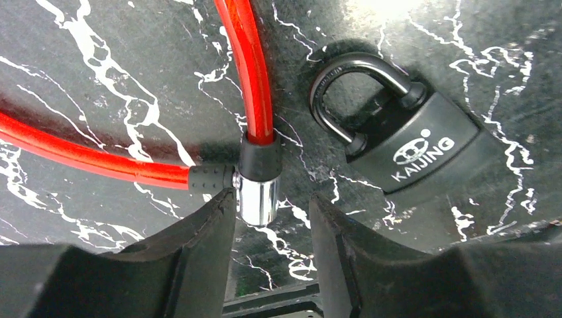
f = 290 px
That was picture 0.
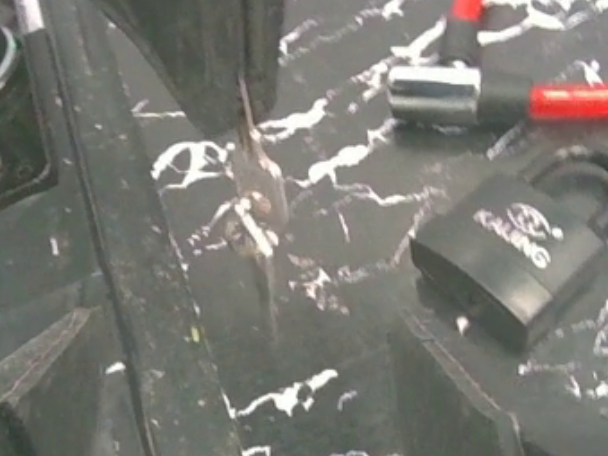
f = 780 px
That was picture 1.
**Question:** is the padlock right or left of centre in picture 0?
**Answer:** right

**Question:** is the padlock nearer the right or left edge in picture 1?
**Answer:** right

